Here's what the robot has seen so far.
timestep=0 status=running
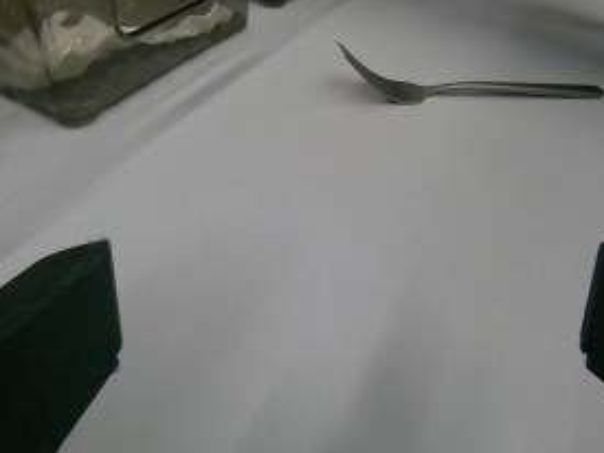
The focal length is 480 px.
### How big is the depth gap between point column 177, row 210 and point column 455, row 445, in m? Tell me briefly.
0.052 meters, approximately.

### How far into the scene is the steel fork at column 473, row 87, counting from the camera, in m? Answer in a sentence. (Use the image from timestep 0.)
It's 0.295 meters away.

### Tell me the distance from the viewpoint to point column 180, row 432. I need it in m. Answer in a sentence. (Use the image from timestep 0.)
It's 0.141 meters away.

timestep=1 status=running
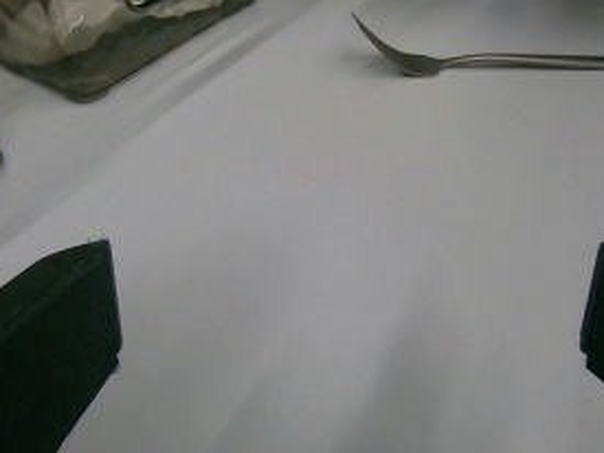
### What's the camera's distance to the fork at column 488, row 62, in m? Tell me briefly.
Looks like 0.289 meters.

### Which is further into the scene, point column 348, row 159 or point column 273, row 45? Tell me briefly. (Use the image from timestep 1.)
point column 273, row 45

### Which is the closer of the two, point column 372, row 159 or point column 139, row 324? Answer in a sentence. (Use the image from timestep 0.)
Point column 139, row 324 is closer to the camera.

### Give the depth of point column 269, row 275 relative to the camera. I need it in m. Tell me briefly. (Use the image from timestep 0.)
About 0.183 meters.

